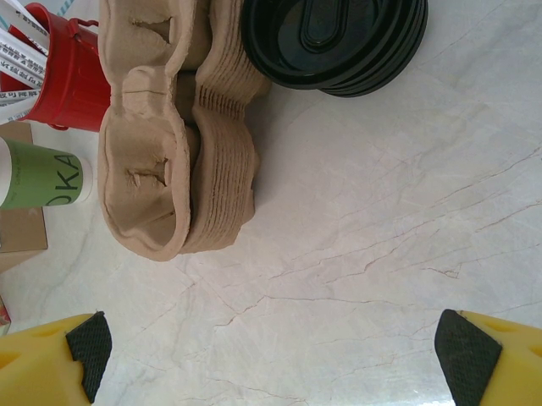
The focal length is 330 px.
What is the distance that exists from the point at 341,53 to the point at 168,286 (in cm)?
27.6

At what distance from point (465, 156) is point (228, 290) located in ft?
0.71

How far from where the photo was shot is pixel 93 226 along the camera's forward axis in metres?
0.42

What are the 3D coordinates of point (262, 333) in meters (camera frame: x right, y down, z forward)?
(-0.004, 0.111, 0.285)

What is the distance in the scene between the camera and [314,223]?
26.0cm

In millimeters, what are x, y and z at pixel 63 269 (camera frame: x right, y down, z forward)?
(-287, 92, 465)

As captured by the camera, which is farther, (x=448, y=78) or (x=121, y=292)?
(x=121, y=292)

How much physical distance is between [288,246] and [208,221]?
0.284ft

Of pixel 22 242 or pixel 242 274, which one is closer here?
pixel 242 274

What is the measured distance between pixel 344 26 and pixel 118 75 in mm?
155

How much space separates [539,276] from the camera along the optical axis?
0.19 m

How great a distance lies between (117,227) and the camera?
0.24 meters

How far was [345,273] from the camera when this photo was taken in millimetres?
246

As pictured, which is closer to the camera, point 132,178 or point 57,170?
point 132,178

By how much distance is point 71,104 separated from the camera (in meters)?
0.28

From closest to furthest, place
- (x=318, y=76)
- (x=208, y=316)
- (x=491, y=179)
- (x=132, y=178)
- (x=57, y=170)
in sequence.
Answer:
(x=318, y=76)
(x=491, y=179)
(x=132, y=178)
(x=208, y=316)
(x=57, y=170)

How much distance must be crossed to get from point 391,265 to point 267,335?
4.83 inches

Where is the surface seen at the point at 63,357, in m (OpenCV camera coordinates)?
(-0.046, 0.034, 0.074)

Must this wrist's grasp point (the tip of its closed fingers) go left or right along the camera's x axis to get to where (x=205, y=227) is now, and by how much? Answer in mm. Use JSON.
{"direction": "left", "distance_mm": 40}

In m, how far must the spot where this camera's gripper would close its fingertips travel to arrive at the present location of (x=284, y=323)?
0.19

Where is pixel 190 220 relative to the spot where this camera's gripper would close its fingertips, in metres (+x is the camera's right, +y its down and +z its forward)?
(-0.048, -0.025, 0.112)

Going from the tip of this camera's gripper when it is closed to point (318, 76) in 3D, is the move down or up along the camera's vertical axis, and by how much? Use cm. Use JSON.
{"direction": "up", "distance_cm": 10.4}

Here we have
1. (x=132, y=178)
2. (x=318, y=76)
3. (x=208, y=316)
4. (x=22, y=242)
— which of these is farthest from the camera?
(x=22, y=242)

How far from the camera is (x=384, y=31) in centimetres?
16.6

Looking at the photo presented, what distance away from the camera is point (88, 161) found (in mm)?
426

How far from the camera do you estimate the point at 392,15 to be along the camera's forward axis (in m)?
0.17

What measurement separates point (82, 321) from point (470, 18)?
0.26 metres
